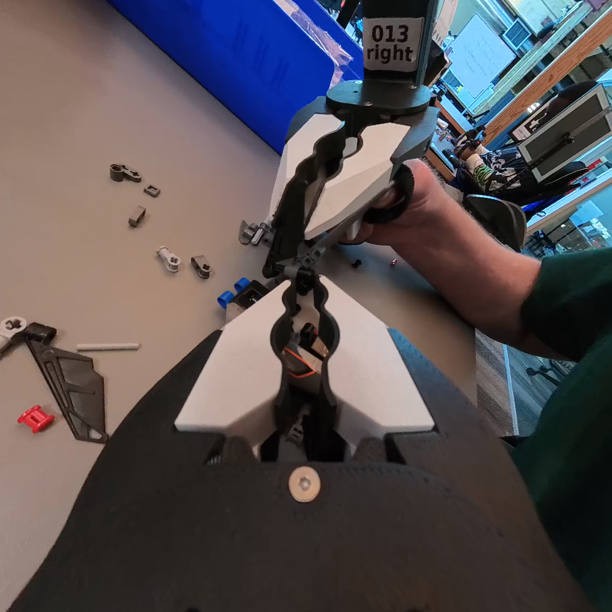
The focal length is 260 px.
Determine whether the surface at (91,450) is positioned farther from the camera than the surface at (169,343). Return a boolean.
false
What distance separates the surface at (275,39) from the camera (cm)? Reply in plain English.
The depth is 22.9 cm.
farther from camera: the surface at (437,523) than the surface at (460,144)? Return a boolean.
false
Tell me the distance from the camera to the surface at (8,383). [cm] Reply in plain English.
Its depth is about 10.3 cm.
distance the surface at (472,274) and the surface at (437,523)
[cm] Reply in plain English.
Close to 30.6 cm.
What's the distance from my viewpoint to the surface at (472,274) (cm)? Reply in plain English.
Its depth is about 29.1 cm.
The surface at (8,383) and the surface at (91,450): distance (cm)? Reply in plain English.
Roughly 4.2 cm.
